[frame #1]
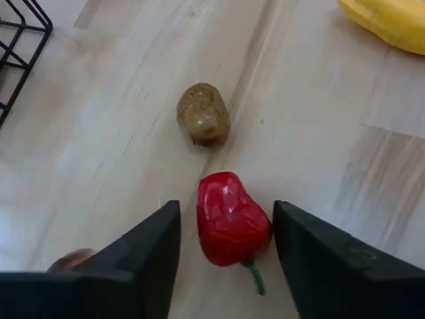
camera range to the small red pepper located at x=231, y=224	0.098 m.
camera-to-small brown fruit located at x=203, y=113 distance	0.121 m.
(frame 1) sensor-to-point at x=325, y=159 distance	0.121 m.
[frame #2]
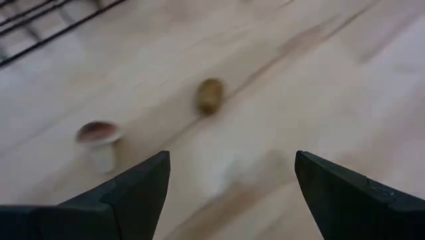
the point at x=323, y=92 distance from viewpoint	0.201 m.
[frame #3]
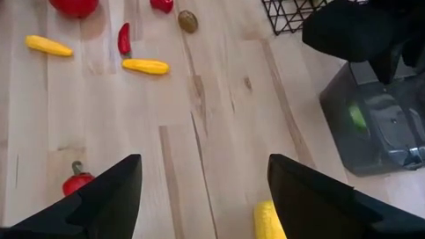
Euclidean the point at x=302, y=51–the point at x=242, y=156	0.186 m.
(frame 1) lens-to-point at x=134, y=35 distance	0.165 m.
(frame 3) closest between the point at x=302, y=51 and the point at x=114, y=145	The point at x=114, y=145.
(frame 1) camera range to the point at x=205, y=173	0.131 m.
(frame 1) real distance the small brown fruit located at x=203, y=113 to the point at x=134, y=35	0.080 m.
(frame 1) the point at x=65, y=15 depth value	0.184 m.
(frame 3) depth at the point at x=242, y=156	0.355 m.
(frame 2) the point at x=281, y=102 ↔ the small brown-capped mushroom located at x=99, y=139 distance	0.149 m.
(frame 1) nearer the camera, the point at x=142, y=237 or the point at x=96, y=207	The point at x=142, y=237.
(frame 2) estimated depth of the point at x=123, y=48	0.187 m.
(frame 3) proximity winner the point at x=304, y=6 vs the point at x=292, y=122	The point at x=292, y=122.
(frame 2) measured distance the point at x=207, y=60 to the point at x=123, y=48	0.074 m.
